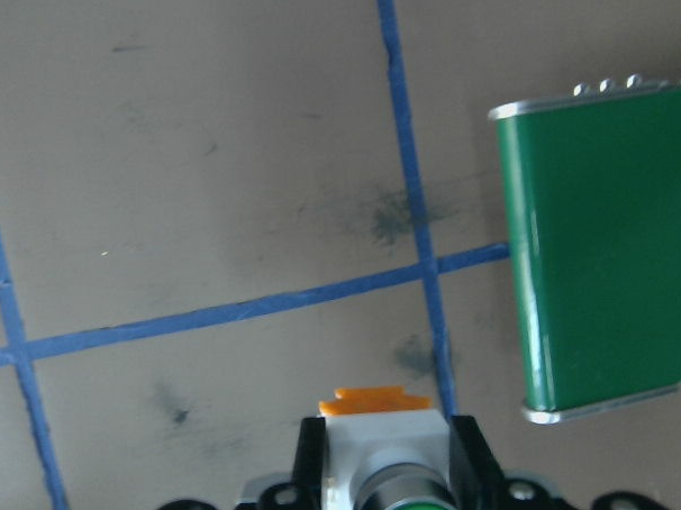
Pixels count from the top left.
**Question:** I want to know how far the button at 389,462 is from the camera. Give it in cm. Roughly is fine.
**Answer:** About 14 centimetres.

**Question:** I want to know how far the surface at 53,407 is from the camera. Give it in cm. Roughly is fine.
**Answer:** About 31 centimetres.

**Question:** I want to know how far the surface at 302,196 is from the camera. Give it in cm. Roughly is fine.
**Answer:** About 31 centimetres.

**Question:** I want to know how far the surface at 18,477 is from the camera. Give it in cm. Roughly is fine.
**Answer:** About 31 centimetres.

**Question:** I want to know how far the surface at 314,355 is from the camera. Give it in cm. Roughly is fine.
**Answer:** About 33 centimetres.

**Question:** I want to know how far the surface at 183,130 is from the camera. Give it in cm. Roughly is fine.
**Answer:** About 30 centimetres.

